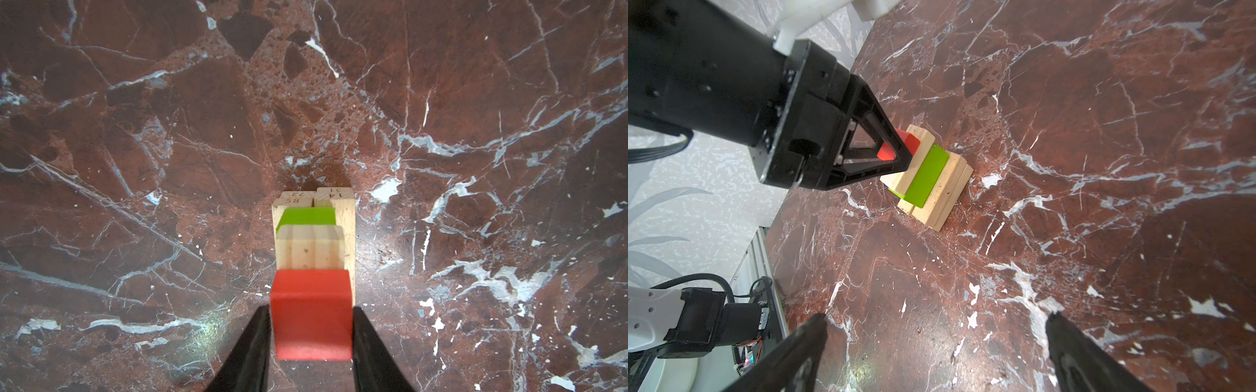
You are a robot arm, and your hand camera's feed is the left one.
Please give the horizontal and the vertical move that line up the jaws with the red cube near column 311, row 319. right 0.0 cm, then up 1.3 cm
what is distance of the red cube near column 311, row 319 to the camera 8.2 cm
